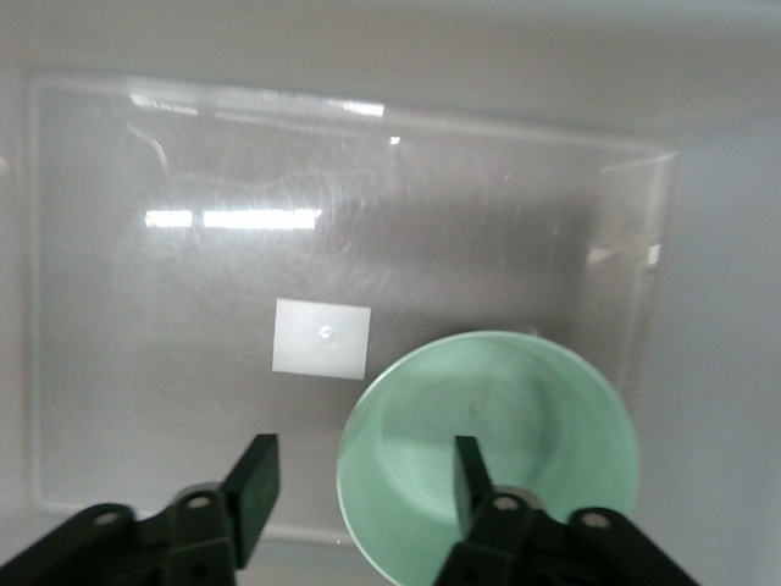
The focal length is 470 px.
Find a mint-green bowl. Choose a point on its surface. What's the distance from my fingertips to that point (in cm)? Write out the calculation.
Where the fingertips would meet: pixel (364, 477), depth: about 16.4 cm
Mint-green bowl: pixel (552, 426), depth: about 22.7 cm
Ahead = object depth - fingertip depth = 22.7 - 16.4 = 6.3 cm
Right of the fingertips: about 8.6 cm
Down from the fingertips: about 0.0 cm
Total distance = sqrt(ahead^2 + right^2 + down^2) = sqrt(6.3^2 + 8.6^2 + 0.0^2) = 10.7 cm
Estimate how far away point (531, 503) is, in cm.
12.2
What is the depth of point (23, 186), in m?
0.217
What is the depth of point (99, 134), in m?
0.214
